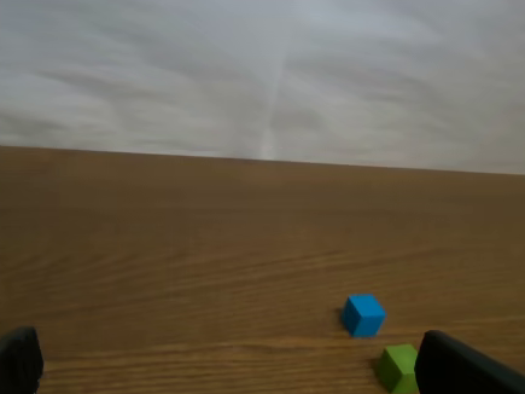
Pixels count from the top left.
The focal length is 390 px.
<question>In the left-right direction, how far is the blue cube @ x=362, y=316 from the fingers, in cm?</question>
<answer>11.0 cm right.</answer>
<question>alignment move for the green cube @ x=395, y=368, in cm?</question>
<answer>12.6 cm right / 17.7 cm down.</answer>
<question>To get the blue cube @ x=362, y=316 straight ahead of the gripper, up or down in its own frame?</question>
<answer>Down.</answer>
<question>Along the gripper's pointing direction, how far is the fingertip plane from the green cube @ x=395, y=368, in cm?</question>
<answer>15.9 cm.</answer>
